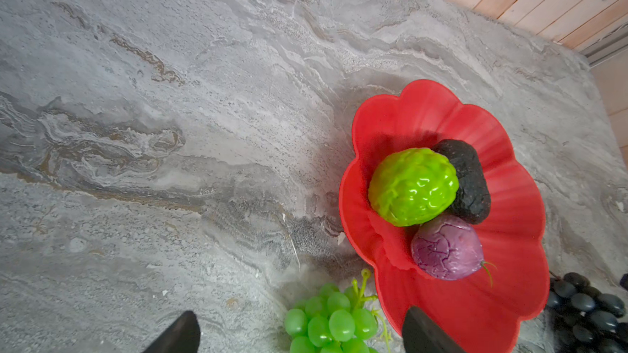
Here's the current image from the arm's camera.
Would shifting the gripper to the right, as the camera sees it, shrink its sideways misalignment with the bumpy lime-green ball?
yes

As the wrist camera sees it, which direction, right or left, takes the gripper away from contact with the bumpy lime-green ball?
left

